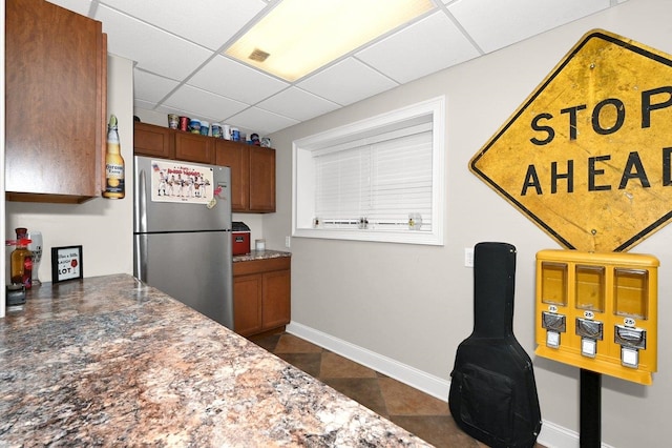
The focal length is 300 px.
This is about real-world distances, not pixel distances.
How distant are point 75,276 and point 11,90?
1079mm

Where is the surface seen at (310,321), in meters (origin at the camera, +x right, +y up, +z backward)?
(-0.28, -1.07, -3.26)

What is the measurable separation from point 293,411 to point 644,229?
1.89m

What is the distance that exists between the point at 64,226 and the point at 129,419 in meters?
1.87

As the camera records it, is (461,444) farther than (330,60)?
No

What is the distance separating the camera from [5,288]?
3.85ft

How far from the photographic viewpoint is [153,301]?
1.30 meters

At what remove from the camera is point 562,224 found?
1699 millimetres

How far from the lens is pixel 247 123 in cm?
336

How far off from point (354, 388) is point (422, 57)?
2.51 m

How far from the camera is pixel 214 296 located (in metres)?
2.65

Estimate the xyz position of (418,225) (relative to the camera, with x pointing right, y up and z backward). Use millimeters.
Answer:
(721, -14, -2582)

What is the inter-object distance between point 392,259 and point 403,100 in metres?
1.33

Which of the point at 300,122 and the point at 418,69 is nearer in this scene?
the point at 418,69

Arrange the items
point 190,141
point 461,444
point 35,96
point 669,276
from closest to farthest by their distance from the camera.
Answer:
point 35,96 → point 669,276 → point 461,444 → point 190,141

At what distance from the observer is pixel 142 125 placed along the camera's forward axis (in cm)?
269

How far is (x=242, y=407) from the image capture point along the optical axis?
1.84 feet

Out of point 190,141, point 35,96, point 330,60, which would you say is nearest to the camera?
point 35,96

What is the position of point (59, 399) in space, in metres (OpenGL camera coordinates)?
(-0.54, -0.34, -0.58)

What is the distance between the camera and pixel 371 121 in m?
2.68

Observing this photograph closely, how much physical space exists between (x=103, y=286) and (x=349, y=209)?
2.19m

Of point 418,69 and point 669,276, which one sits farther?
point 418,69

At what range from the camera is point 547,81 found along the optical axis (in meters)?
1.75
